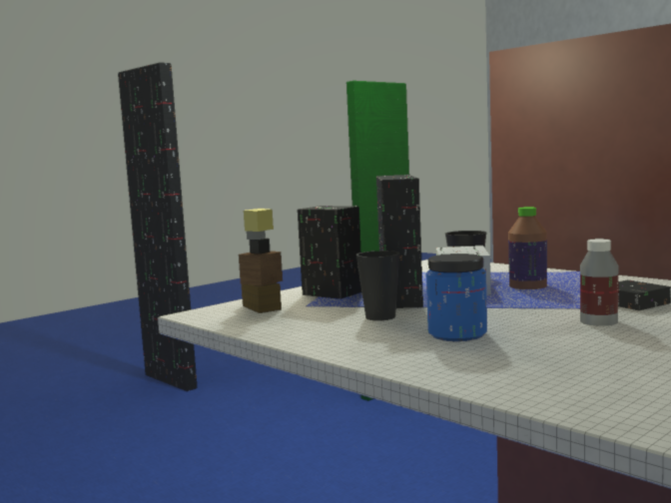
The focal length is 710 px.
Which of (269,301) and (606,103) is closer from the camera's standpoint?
(269,301)

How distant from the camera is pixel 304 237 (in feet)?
4.107

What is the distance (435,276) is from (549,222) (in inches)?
33.26

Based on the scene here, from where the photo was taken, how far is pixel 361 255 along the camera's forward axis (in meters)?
1.084

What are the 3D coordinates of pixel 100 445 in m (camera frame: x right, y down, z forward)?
(-0.890, 0.736, 2.738)

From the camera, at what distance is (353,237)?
4.082ft

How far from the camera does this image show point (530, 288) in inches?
47.92

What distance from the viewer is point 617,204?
153.6 cm

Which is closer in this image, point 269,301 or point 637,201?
point 269,301

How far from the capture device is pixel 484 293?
0.926 m

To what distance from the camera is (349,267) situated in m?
1.239

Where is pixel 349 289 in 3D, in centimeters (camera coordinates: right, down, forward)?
(2.6, 6.7, 124.1)

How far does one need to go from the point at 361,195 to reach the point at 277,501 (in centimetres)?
126.7

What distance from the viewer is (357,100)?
287.2 cm

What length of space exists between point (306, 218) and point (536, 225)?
400mm

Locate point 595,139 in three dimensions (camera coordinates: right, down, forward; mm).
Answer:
(577, -249, 1554)

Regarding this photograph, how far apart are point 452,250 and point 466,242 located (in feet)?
0.241

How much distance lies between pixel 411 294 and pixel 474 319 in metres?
0.218

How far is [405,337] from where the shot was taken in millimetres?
955

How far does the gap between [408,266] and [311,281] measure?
0.698 ft
